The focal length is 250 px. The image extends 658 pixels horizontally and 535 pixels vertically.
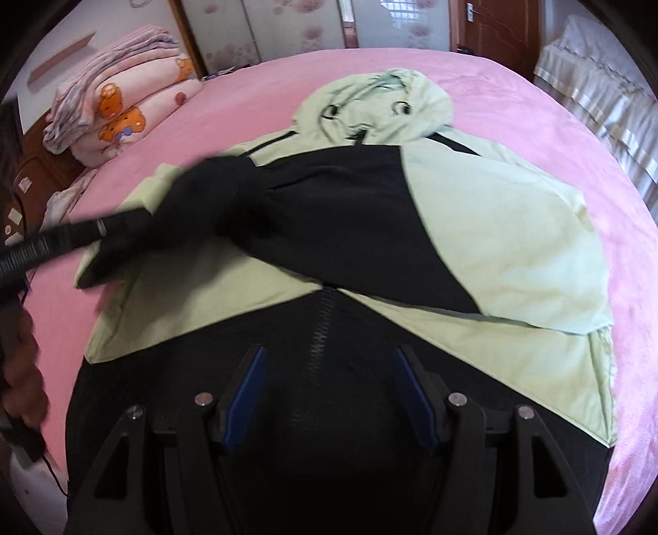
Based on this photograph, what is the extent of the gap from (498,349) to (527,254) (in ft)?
0.333

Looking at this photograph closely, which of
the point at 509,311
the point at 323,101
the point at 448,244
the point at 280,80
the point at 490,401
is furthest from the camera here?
the point at 280,80

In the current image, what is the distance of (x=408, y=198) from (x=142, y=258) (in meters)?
0.315

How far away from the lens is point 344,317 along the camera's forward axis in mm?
183

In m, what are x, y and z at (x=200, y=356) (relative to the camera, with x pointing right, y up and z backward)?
(-0.105, -0.060, -0.179)

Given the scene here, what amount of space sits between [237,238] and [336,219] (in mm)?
98

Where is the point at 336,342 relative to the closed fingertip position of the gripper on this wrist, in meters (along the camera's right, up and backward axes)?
(0.003, -0.006, -0.045)

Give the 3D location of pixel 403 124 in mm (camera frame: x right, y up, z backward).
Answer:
(100, 215, -286)

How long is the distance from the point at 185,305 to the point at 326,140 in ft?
0.890

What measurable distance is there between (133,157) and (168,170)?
475 mm

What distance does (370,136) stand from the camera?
0.977 ft

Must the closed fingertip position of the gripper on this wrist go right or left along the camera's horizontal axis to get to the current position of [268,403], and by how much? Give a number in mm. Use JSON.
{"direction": "left", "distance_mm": 43}

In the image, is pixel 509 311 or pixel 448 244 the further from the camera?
pixel 448 244

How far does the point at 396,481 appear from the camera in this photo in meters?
0.116

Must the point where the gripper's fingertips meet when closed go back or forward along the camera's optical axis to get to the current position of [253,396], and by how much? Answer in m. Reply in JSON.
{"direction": "back", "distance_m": 0.037}

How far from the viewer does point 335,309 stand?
0.188 meters

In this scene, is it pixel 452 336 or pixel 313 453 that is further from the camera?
pixel 452 336

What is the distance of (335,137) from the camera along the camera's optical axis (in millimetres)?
307

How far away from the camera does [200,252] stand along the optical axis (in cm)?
23.8

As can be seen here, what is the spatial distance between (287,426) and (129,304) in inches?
9.05

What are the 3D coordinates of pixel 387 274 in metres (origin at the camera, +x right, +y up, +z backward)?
(0.045, 0.006, -0.193)

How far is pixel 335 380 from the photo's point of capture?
159mm

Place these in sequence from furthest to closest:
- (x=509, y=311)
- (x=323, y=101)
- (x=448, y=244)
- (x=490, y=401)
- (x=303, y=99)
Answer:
(x=303, y=99) > (x=323, y=101) > (x=448, y=244) > (x=509, y=311) > (x=490, y=401)

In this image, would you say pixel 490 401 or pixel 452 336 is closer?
pixel 490 401

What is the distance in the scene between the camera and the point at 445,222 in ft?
0.711

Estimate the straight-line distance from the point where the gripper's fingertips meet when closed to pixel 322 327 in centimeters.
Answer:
5.3

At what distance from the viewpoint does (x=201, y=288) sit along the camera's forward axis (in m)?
0.214
